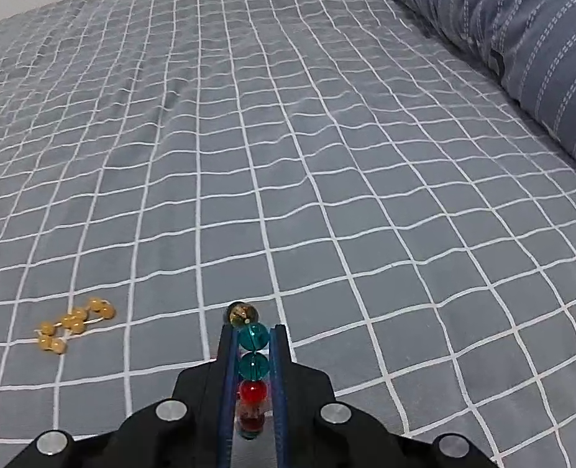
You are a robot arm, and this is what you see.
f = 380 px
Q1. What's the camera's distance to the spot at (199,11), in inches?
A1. around 26 inches

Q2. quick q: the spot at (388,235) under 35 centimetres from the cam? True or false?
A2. true

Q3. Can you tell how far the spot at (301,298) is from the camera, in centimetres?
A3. around 24 centimetres

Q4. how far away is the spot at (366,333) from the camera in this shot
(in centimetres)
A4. around 22 centimetres

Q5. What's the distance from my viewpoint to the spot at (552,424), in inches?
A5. around 7 inches

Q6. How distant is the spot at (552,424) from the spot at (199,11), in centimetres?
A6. around 81 centimetres

